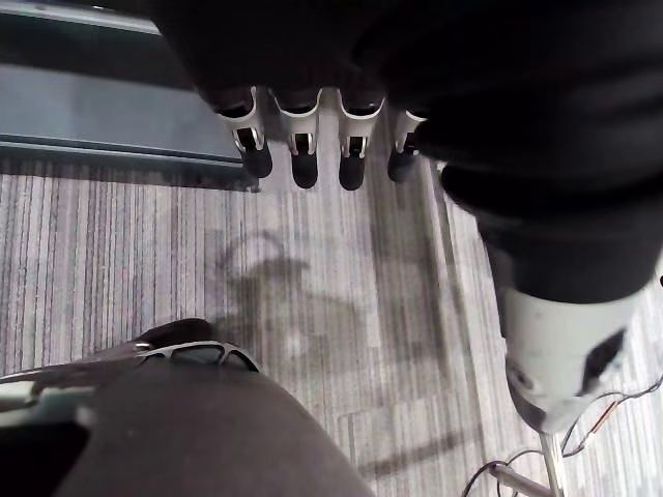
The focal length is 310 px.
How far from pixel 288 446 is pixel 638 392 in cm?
130.8

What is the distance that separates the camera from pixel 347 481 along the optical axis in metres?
0.13

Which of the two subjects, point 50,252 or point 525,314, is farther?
point 50,252

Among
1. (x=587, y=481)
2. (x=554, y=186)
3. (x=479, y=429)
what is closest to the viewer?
(x=554, y=186)

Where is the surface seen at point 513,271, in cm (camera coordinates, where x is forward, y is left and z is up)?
(8.2, -4.4, -0.3)

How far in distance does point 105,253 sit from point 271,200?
301 millimetres

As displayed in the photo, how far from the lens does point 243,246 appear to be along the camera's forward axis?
61.3 cm

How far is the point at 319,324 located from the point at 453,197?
0.58 meters

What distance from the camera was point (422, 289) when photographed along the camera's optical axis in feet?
2.45

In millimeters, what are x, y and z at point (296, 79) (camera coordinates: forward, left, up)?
(79, 11, 45)

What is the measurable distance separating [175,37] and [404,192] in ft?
2.45

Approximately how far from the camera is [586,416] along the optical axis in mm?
877

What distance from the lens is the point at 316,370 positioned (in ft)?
2.04

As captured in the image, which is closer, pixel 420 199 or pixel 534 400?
pixel 534 400

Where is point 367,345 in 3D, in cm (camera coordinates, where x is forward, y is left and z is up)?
(67.2, -5.5, -18.5)

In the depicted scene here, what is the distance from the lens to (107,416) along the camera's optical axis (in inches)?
5.24

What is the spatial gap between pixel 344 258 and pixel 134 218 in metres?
0.40

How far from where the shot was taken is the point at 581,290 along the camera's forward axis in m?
0.08

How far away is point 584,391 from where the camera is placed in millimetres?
105

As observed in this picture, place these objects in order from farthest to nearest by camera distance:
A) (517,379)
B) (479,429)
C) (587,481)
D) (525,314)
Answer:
(587,481) > (479,429) > (517,379) > (525,314)

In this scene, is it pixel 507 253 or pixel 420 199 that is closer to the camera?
pixel 507 253

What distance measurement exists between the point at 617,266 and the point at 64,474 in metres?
0.17

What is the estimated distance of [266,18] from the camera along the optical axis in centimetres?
6.2
